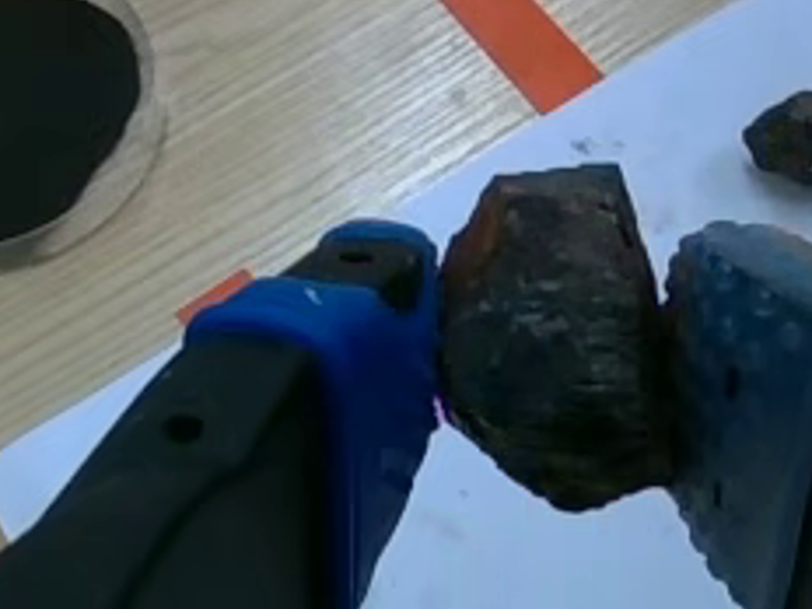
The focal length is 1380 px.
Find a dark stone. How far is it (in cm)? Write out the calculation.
Location: (810, 141)
Endpoints: (806, 92), (806, 183)
Size in pixels = 183 − 92 = 91 px
Real size ≈ 2.1 cm
Distance = focal length × real size ÷ size in pixels = 1380 × 2.1 ÷ 91 = 31.8 cm
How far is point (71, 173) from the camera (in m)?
0.341
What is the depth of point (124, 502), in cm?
9.5
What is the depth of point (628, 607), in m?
0.287
